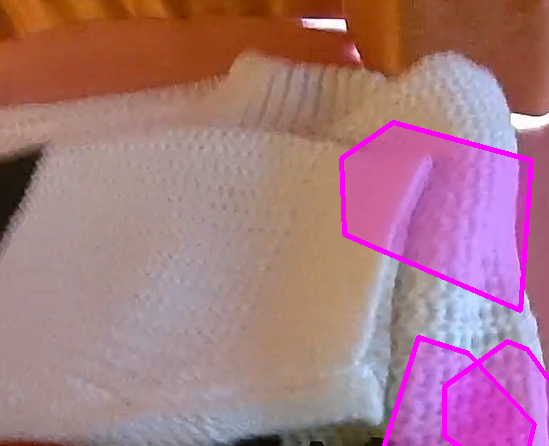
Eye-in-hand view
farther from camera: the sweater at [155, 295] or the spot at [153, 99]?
spot at [153, 99]
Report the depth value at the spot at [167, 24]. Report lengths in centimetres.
29.6
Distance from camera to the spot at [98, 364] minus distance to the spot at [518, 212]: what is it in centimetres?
-5.0
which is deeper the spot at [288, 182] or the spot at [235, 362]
spot at [288, 182]
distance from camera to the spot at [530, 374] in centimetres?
9.9
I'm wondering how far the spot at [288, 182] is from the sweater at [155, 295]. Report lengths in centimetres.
4.9
